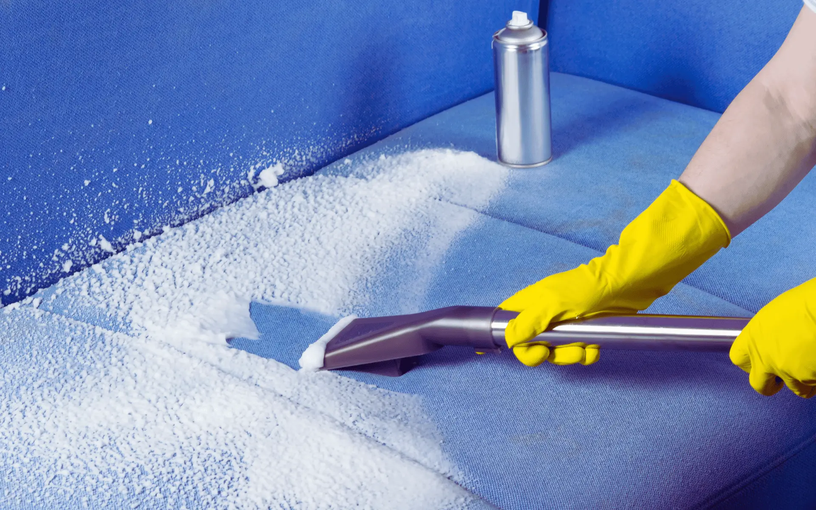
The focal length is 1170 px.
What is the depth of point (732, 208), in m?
1.214
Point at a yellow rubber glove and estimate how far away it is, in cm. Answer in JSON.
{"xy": [619, 275], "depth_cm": 119.1}
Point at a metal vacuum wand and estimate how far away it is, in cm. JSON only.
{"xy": [489, 335], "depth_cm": 116.2}
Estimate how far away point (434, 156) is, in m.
1.649
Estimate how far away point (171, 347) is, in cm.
125.1
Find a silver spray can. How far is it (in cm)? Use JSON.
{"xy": [522, 94], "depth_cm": 157.6}
